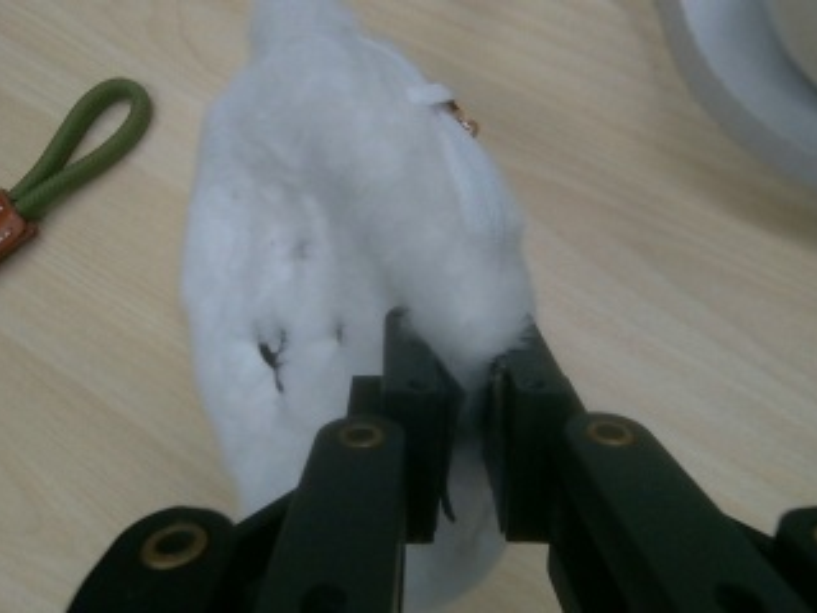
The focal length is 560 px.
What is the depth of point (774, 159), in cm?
19.1
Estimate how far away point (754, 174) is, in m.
0.194
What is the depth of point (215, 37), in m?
0.228
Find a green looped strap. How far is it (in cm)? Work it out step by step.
Position in the image: (52, 180)
Edges: (17, 211), (142, 87)
Span in the image = √((142 − 17)² + (211 − 87)²) = 176 px
Actual span ≈ 6.7 cm
Depth = focal length × actual span ÷ span in the image = 560 × 6.7 ÷ 176 = 21.3 cm
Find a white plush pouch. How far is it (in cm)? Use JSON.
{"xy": [356, 223], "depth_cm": 10.6}
